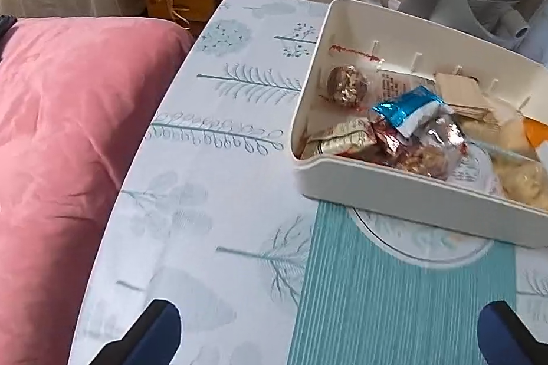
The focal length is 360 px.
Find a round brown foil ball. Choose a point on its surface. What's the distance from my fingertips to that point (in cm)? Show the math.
Where the fingertips would meet: pixel (325, 296), depth ≈ 13.1 cm
Round brown foil ball: pixel (348, 85), depth ≈ 40.5 cm
Forward = object depth − fingertip depth = 40.5 − 13.1 = 27.4 cm
Right of the fingertips ≈ 2.6 cm
Down from the fingertips ≈ -16.9 cm
Distance = √(forward² + right² + down²) = √(27.4² + 2.6² + (-16.9)²) = 32.3 cm
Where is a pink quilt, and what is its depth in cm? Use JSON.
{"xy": [32, 132], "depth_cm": 49.6}
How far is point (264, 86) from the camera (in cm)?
42.2
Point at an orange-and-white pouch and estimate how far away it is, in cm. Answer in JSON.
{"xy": [542, 135], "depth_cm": 36.6}
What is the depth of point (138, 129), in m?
0.618
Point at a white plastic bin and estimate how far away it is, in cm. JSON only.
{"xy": [421, 209], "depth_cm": 33.9}
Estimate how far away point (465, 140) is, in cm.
33.8
